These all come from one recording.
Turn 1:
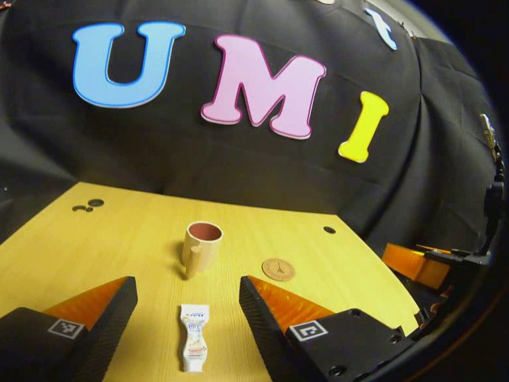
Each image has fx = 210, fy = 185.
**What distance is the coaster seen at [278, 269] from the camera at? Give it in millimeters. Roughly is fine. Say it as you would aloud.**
five hundred two millimetres

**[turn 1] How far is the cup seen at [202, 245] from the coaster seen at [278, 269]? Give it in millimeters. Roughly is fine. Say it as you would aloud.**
two hundred twenty-seven millimetres

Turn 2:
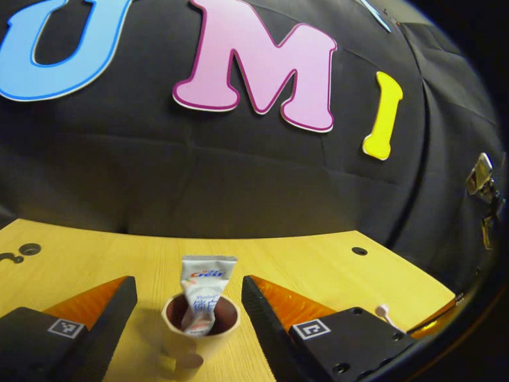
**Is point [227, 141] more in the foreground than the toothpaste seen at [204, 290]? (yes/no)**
no

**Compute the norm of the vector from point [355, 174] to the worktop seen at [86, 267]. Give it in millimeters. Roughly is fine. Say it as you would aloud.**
six hundred ninety-seven millimetres

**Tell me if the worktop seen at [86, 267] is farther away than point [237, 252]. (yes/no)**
no

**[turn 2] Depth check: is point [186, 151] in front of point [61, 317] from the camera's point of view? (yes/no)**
no

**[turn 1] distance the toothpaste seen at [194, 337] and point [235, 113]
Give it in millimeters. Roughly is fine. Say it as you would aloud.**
six hundred millimetres

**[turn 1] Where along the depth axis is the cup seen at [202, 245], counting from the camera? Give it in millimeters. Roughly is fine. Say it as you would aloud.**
three hundred ninety-one millimetres

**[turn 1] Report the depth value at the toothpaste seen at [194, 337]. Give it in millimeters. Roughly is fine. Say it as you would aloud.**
two hundred thirty-nine millimetres

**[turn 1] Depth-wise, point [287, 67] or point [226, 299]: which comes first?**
point [226, 299]

